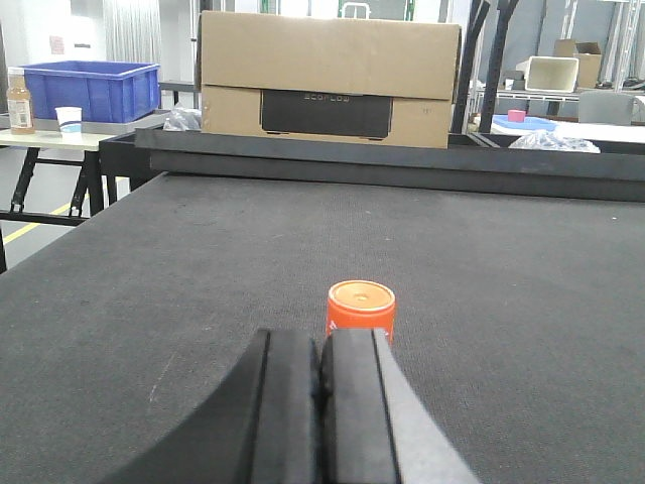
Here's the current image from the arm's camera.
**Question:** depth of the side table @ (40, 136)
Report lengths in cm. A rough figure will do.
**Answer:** 135 centimeters

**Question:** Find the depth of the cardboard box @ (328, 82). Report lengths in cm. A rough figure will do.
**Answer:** 88 centimeters

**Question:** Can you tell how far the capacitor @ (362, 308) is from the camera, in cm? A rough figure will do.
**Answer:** 32 centimeters

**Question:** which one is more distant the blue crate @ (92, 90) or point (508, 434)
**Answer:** The blue crate @ (92, 90)

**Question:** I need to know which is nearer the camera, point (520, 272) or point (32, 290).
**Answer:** Point (32, 290)

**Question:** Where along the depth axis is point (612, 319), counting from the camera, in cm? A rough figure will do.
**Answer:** 48 centimeters

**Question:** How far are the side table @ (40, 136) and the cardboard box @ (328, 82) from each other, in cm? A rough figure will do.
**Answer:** 89 centimeters

